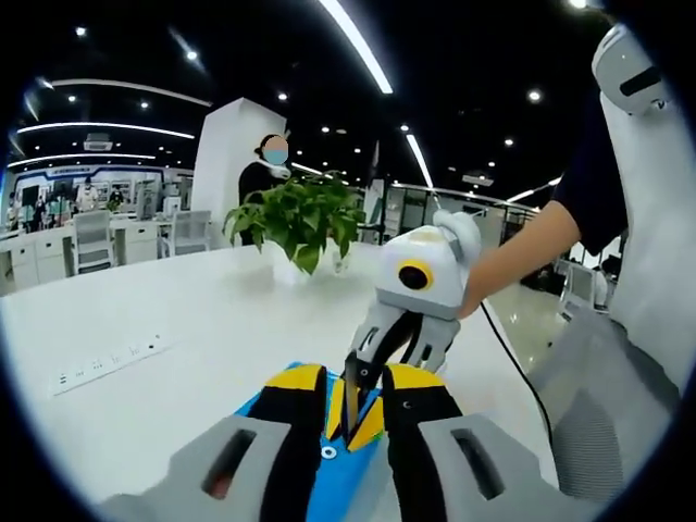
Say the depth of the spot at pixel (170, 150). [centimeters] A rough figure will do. 368 cm
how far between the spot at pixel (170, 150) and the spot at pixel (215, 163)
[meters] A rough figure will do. 2.84 m
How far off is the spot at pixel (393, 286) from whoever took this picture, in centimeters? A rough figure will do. 18 cm
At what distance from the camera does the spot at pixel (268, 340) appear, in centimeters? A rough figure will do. 36 cm
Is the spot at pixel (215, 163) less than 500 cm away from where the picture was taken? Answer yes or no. yes
